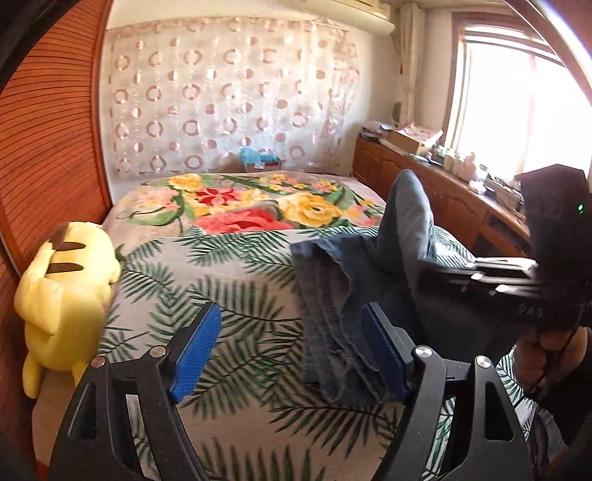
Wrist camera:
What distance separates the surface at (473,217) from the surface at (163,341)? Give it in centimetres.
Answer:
155.3
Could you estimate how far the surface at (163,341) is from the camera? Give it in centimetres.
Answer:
19.7
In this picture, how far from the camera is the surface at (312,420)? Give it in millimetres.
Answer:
154
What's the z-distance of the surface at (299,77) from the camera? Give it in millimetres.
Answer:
1531
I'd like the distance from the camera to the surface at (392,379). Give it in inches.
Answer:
2.7
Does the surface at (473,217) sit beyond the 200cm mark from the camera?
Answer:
no
